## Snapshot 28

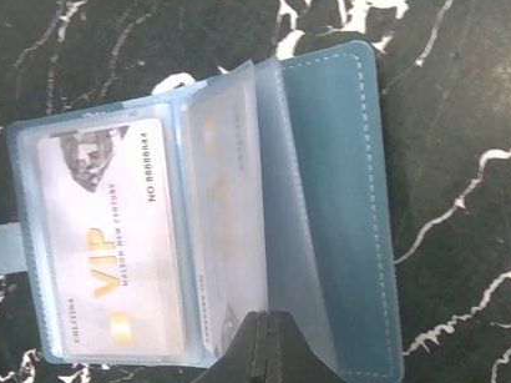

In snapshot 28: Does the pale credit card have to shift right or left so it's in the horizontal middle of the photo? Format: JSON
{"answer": "right"}
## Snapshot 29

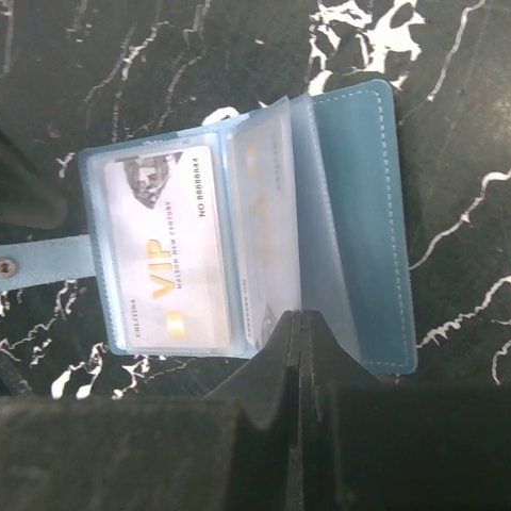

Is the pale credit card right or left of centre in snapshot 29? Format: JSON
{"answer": "left"}
